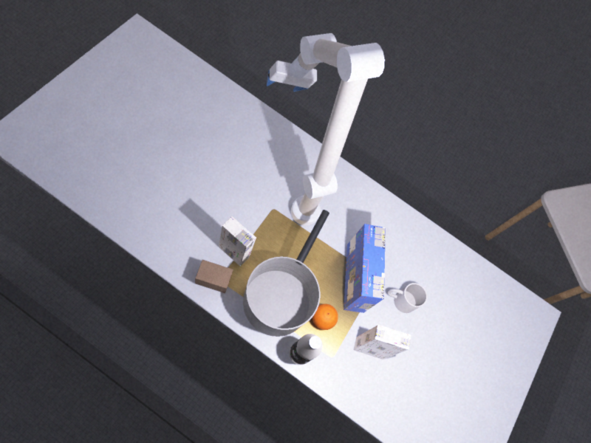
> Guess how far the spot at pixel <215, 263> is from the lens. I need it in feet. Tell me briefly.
Looks like 4.6 feet.
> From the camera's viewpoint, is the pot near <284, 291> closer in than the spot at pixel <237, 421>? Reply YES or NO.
YES
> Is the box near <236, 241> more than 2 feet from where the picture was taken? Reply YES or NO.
YES
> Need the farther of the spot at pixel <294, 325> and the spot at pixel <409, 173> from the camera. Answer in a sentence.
The spot at pixel <409, 173> is the farther one.
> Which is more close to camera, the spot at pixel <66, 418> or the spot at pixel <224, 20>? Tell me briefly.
The spot at pixel <66, 418>, by the look of it.
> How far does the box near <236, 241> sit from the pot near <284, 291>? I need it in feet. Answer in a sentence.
I'd say 0.8 feet.
